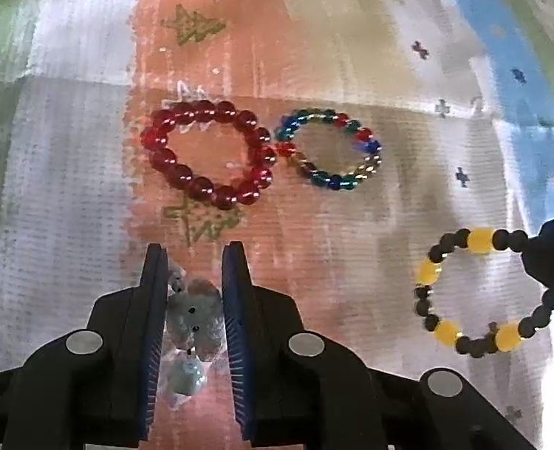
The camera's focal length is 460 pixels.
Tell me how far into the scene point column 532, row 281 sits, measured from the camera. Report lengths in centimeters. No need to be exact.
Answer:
about 31 cm
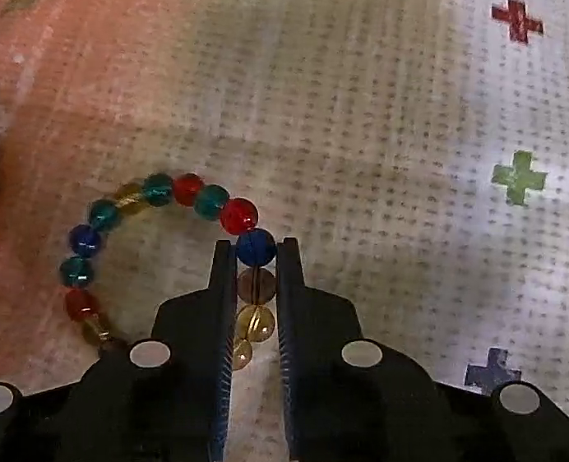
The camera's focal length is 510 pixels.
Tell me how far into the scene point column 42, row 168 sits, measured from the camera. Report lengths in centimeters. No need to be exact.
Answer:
about 15 cm
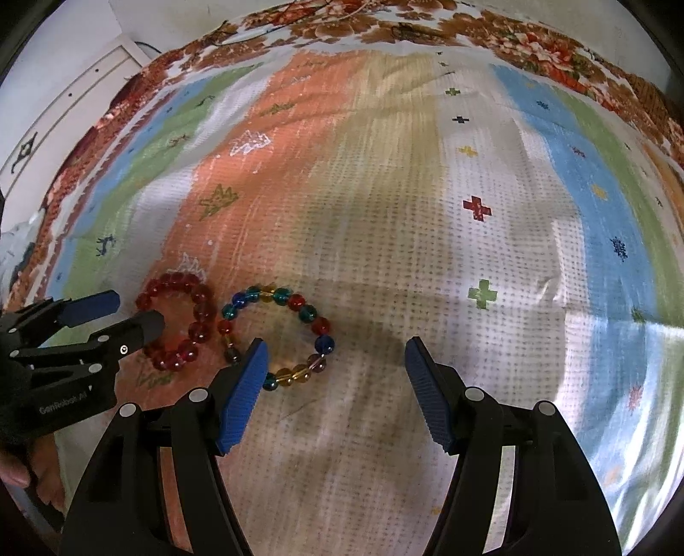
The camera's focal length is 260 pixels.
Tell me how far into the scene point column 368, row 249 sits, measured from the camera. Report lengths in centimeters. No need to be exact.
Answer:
about 14 cm
